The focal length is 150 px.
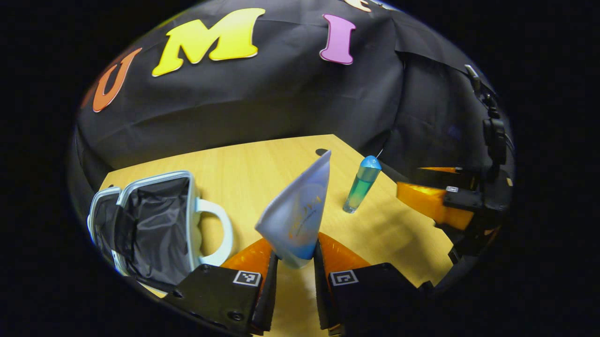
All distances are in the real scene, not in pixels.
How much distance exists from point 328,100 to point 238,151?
15.44 inches

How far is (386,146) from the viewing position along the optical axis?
714 millimetres

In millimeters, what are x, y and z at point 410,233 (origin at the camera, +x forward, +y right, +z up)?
(254, 270, -174)

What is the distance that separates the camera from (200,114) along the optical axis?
0.355 meters

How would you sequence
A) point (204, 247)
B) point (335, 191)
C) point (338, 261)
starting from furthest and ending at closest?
point (335, 191), point (204, 247), point (338, 261)

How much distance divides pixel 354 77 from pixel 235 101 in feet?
1.528

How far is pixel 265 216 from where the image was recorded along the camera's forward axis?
66 mm

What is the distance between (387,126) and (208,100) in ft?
2.768

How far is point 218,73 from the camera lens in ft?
0.962

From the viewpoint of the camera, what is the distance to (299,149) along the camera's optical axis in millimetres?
504

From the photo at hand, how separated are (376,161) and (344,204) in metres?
0.137

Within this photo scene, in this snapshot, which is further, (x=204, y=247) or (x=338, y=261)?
(x=204, y=247)

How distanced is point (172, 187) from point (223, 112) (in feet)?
0.967

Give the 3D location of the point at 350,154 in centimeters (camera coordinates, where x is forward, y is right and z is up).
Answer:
(52.1, 18.8, 6.7)

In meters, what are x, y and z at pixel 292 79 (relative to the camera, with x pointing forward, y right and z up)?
(0.400, -0.023, 0.337)

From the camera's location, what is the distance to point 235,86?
34.6 centimetres

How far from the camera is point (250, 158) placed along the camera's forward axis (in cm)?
43.4

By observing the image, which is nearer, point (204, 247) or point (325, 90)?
point (204, 247)

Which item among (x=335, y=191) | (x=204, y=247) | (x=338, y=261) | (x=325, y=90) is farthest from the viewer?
(x=325, y=90)

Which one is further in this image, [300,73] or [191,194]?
[300,73]

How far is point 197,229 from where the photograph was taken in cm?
19.8

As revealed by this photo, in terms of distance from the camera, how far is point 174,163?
369mm

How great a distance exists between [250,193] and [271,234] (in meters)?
0.273
